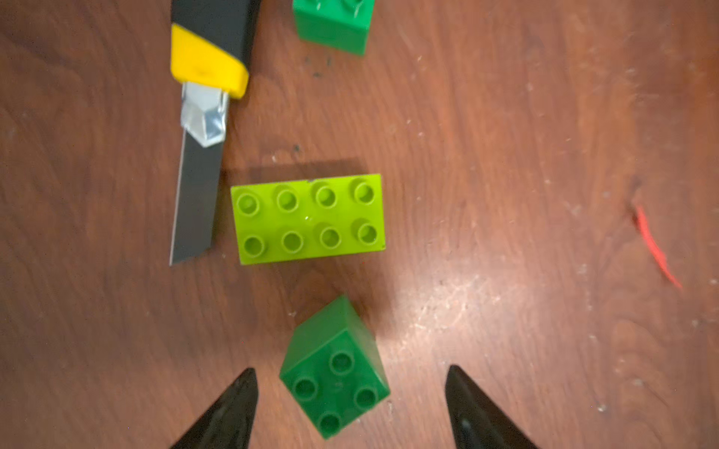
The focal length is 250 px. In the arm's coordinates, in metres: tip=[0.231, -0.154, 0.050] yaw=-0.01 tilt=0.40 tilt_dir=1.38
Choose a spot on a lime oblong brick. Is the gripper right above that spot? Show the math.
Lime oblong brick: at (309, 219)
Spot straight below the gripper: (354, 374)
Gap right in the image ~ -0.018 m
Gap up in the image ~ 0.054 m
Image right, in the arm's axes = (cos(yaw), sin(yaw)) = (cos(-0.01), sin(-0.01)) = (1.000, -0.010)
Image up, in the arm's axes = (-sin(yaw), cos(yaw)) = (0.010, 1.000)
Move = gap right * image right + gap up * image up = -0.018 * (1.000, -0.010) + 0.054 * (0.010, 1.000) = (-0.017, 0.054) m
Goal = tip + move = (0.231, -0.154) + (-0.017, 0.054) = (0.214, -0.100) m
Length of the move = sqrt((-0.017)**2 + 0.054**2) = 0.057 m
Lined up (within 0.02 m)? 0.057 >= 0.02, so no
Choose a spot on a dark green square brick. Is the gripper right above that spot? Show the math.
Dark green square brick: at (334, 385)
Spot straight below the gripper: (354, 374)
Gap right in the image ~ -0.007 m
Gap up in the image ~ -0.003 m
Image right, in the arm's axes = (cos(yaw), sin(yaw)) = (cos(-0.01), sin(-0.01)) = (1.000, -0.010)
Image up, in the arm's axes = (-sin(yaw), cos(yaw)) = (0.010, 1.000)
Move = gap right * image right + gap up * image up = -0.007 * (1.000, -0.010) + (-0.003) * (0.010, 1.000) = (-0.007, -0.003) m
Goal = tip + move = (0.231, -0.154) + (-0.007, -0.003) = (0.224, -0.157) m
Length of the move = sqrt((-0.007)**2 + (-0.003)**2) = 0.008 m
Lined up (within 0.02 m)? 0.008 < 0.02, so yes
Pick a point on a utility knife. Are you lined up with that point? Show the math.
Utility knife: at (209, 46)
Spot straight below the gripper: (354, 374)
Gap right in the image ~ -0.057 m
Gap up in the image ~ 0.121 m
Image right, in the arm's axes = (cos(yaw), sin(yaw)) = (cos(-0.01), sin(-0.01)) = (1.000, -0.010)
Image up, in the arm's axes = (-sin(yaw), cos(yaw)) = (0.010, 1.000)
Move = gap right * image right + gap up * image up = -0.057 * (1.000, -0.010) + 0.121 * (0.010, 1.000) = (-0.056, 0.122) m
Goal = tip + move = (0.231, -0.154) + (-0.056, 0.122) = (0.175, -0.032) m
Length of the move = sqrt((-0.056)**2 + 0.122**2) = 0.134 m
Lined up (within 0.02 m)? 0.134 >= 0.02, so no
